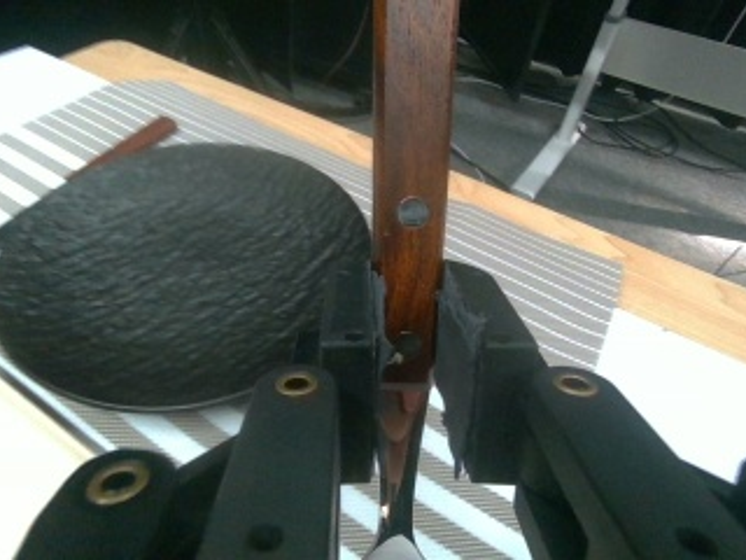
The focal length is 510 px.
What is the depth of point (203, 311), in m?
0.277
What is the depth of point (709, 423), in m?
0.263
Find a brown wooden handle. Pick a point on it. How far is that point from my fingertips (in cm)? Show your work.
Where the fingertips would meet: at (396, 309), depth: about 11.2 cm
Brown wooden handle: at (413, 80), depth: about 8.0 cm
Forward = object depth - fingertip depth = 8.0 - 11.2 = -3.2 cm
Right of the fingertips: about 0.0 cm
Down from the fingertips: about -3.8 cm
Distance = sqrt(forward^2 + right^2 + down^2) = sqrt((-3.2)^2 + 0.0^2 + (-3.8)^2) = 5.0 cm
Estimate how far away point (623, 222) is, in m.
1.392
